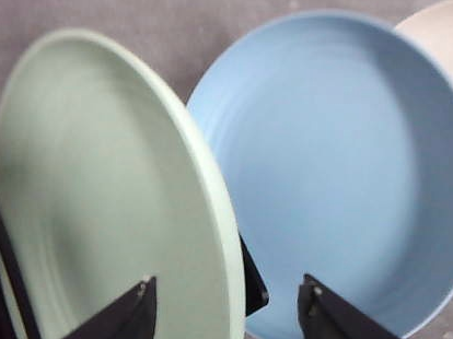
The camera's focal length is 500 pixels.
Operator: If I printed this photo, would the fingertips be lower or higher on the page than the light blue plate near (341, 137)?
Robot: In the photo, the fingertips appear lower than the light blue plate near (341, 137).
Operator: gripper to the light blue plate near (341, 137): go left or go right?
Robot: Should be right.
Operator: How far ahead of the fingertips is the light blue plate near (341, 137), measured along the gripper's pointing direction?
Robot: About 17.5 cm along the axis.
